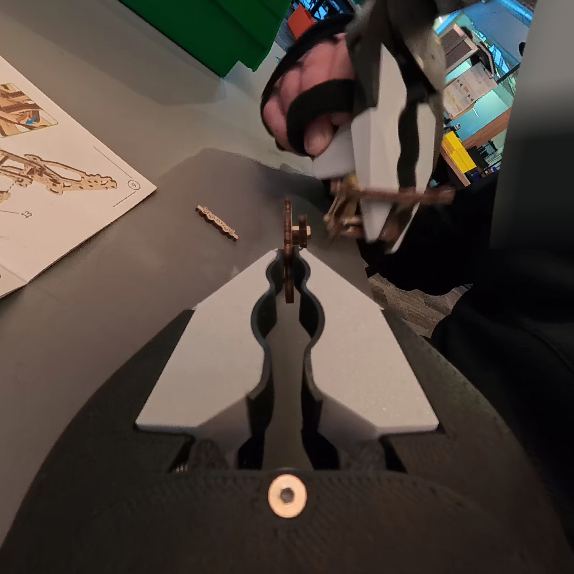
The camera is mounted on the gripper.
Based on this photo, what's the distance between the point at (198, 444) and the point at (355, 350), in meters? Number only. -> 0.043
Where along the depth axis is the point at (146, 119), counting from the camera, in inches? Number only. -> 8.1
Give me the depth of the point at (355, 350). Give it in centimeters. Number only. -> 8.1
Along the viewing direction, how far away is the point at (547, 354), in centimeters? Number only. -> 21.0
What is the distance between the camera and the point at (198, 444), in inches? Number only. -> 2.4
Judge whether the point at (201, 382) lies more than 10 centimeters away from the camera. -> no
